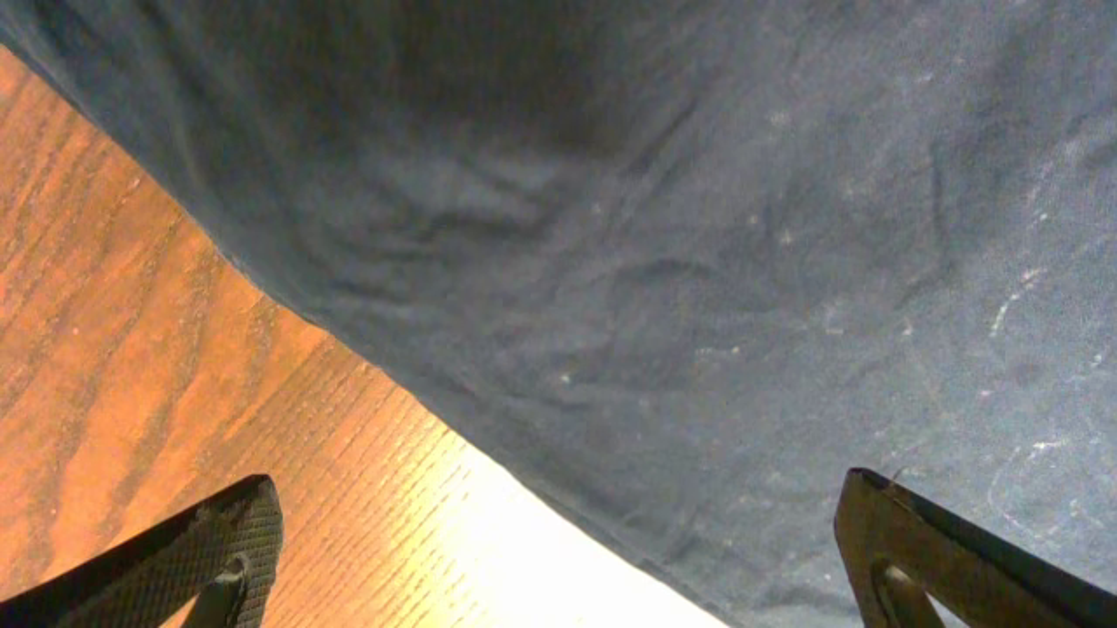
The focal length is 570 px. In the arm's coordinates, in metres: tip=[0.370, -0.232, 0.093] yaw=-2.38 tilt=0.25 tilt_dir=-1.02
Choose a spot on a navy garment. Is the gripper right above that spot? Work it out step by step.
Navy garment: pixel (704, 232)
Going straight down, the gripper lands at: (539, 363)
Gap right in the picture ≈ 0.053 m
Gap up in the picture ≈ 0.044 m
Picture right, in the arm's axes = (cos(yaw), sin(yaw)) = (cos(-2.38), sin(-2.38)) = (-0.724, -0.690)
Picture up, in the arm's axes = (-sin(yaw), cos(yaw)) = (0.690, -0.724)
Move = gap right * picture right + gap up * picture up = 0.053 * (-0.724, -0.690) + 0.044 * (0.690, -0.724) = (-0.008, -0.068) m
Target = tip + move = (0.370, -0.232) + (-0.008, -0.068) = (0.362, -0.300) m
Length of the move = sqrt((-0.008)^2 + (-0.068)^2) = 0.068 m
Lined up (within 0.02 m)? 0.068 >= 0.02, so no
